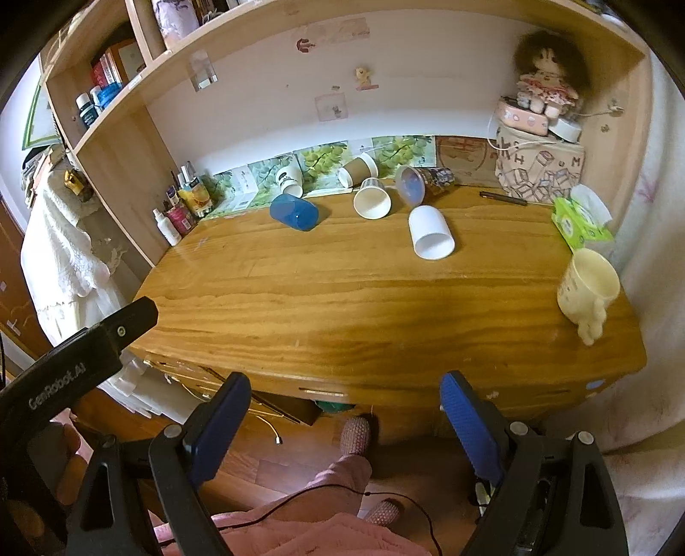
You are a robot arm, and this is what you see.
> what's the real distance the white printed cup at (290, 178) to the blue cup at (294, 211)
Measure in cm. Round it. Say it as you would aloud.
sixteen centimetres
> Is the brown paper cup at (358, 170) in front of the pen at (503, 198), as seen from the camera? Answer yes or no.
no
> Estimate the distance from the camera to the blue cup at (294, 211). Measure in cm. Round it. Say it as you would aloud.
fifty-one centimetres
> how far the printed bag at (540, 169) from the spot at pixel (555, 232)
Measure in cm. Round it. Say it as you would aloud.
fourteen centimetres
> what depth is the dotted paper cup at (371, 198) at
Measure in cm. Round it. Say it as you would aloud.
forty-nine centimetres
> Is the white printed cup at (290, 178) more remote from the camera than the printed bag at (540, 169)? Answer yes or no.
yes
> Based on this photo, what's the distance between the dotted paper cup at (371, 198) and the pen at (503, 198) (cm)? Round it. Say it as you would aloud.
thirty centimetres
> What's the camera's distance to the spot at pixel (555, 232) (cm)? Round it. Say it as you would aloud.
forty centimetres
